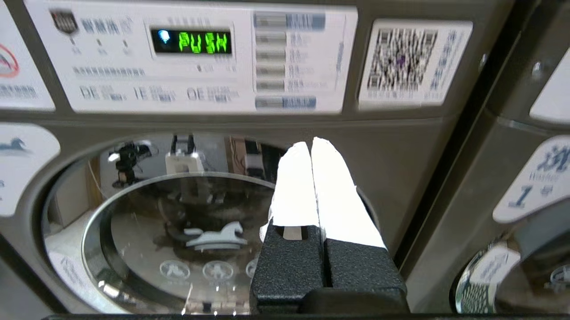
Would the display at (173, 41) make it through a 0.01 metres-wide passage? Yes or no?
No
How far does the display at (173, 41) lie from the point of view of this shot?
About 0.259 metres
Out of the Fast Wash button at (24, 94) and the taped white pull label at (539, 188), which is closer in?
The Fast Wash button
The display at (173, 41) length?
About 0.070 metres
